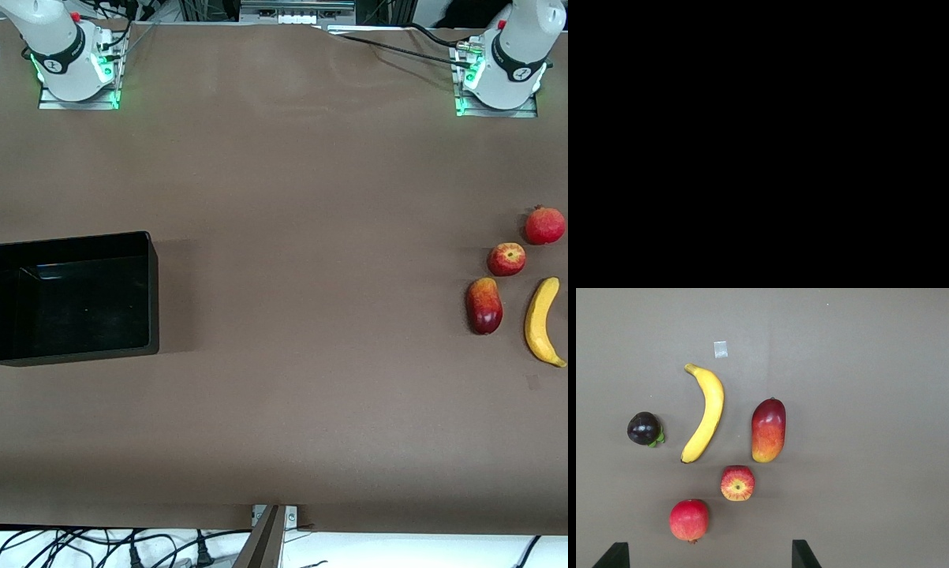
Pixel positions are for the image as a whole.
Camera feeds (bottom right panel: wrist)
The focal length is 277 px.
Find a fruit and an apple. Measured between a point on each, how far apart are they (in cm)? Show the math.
Fruit: at (689, 520), depth: about 51.7 cm
Apple: at (737, 482), depth: about 50.5 cm
Offset in the image plane: about 11.6 cm
Depth offset = 51.7 - 50.5 = 1.2 cm
Straight-line distance = sqrt(offset in the image plane^2 + depth offset^2) = sqrt(11.6^2 + 1.2^2) = 11.7 cm
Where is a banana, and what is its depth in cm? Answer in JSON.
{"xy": [705, 413], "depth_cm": 51.5}
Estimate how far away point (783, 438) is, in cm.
50.9
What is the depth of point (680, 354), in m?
0.528
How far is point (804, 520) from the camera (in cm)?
57.9
